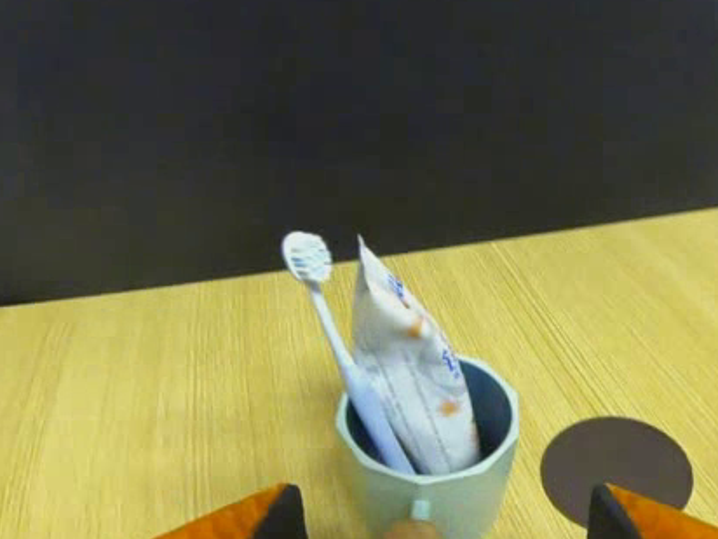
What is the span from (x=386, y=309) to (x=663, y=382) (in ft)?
0.879

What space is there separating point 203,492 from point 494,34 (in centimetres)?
40.1

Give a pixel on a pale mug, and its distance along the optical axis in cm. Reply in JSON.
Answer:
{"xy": [436, 484], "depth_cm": 20.9}

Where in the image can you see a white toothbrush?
(328, 327)

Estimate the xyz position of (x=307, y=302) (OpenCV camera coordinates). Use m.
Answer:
(-0.044, 0.032, 0.470)

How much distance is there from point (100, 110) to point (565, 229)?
1.404ft

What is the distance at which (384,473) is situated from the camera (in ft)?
0.710

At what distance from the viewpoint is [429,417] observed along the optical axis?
0.737ft

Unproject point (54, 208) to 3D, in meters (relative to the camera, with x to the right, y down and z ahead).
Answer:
(-0.256, -0.054, 0.414)

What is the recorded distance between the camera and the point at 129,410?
378 millimetres

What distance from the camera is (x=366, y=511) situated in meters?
0.264

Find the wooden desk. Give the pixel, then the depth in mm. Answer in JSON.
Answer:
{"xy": [88, 414], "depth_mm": 375}

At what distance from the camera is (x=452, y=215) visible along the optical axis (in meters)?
0.472

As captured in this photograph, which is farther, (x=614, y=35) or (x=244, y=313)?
(x=244, y=313)

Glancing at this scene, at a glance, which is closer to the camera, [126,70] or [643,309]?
[126,70]

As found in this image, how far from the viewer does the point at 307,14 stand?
33.2cm

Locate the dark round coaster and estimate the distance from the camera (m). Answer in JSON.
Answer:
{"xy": [616, 466], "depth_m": 0.302}

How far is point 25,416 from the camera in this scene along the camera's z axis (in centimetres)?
37.2

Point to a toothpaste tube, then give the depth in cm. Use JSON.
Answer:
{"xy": [410, 370], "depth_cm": 22.1}

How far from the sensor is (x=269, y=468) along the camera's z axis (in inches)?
13.15

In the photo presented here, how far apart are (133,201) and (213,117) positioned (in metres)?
0.107

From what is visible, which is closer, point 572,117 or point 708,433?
point 708,433
